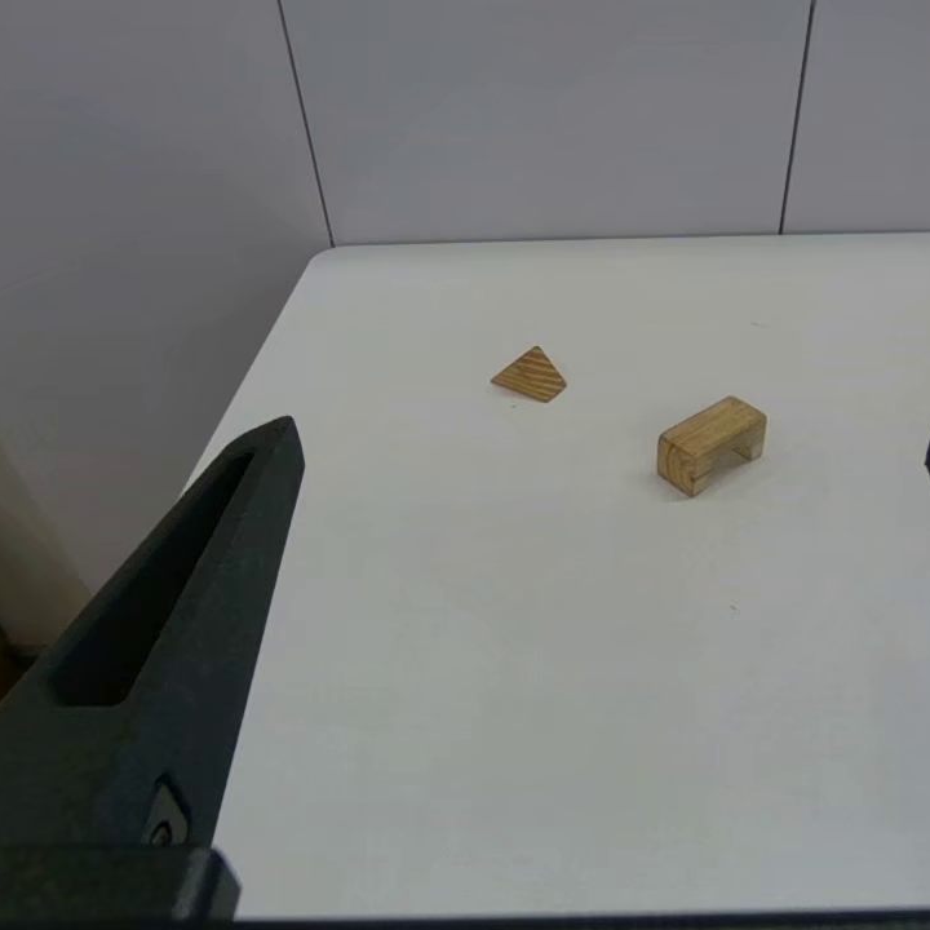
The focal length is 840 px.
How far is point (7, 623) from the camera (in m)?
1.197
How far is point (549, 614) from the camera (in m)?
0.416
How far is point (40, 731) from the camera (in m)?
0.070
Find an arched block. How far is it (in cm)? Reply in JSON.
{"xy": [713, 444], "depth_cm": 46.6}
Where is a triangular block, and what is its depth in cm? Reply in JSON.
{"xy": [530, 373], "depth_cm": 57.1}
